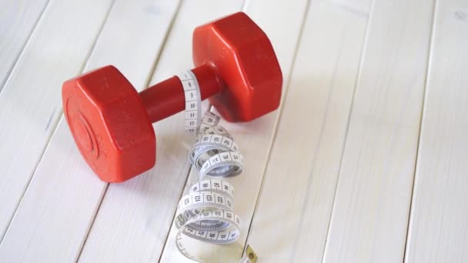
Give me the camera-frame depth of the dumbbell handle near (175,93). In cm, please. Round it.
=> 82 centimeters.
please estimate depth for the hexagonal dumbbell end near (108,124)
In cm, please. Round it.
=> 77 centimeters.
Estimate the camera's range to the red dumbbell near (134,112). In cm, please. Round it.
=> 77 centimeters.
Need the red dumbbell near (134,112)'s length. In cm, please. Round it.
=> 20 centimeters.
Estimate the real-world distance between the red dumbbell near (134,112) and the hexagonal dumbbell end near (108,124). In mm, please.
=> 25 millimeters.
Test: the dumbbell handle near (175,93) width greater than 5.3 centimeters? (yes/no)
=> No.
